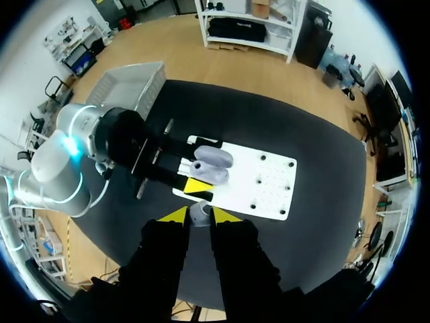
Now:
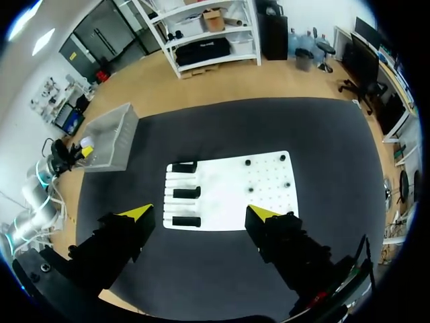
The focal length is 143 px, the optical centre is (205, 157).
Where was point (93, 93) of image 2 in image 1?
[111, 39]
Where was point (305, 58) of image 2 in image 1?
[334, 76]
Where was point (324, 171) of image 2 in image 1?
[318, 188]
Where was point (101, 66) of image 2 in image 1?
[127, 14]
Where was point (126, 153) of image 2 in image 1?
[146, 111]
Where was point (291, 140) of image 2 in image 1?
[302, 152]
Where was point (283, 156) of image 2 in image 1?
[291, 163]
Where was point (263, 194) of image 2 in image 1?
[267, 188]
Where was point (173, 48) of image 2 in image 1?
[209, 17]
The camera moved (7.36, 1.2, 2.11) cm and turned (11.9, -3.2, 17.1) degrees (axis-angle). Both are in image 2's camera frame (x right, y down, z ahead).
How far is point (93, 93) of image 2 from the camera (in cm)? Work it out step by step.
Match in image 1: (111, 39)
Lens distortion: too large to triangulate
Depth by eye ≈ 311.6 cm
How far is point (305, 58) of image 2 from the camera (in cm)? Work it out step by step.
Match in image 1: (334, 76)
Lens distortion: too large to triangulate
Depth by eye ≈ 110.5 cm
